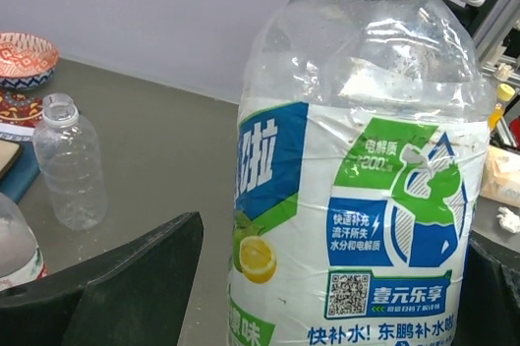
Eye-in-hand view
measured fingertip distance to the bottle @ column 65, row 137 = 365 mm.
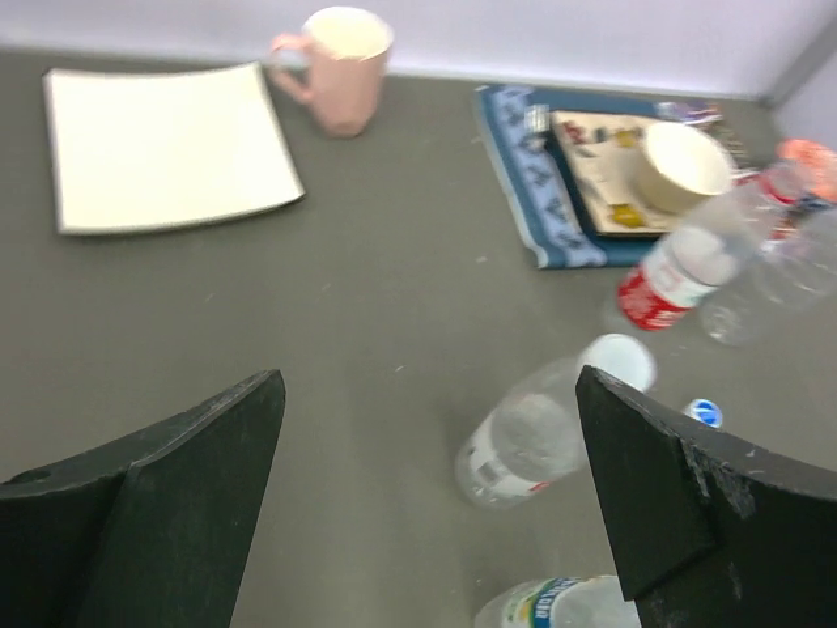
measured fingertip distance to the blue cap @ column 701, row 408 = 450 mm.
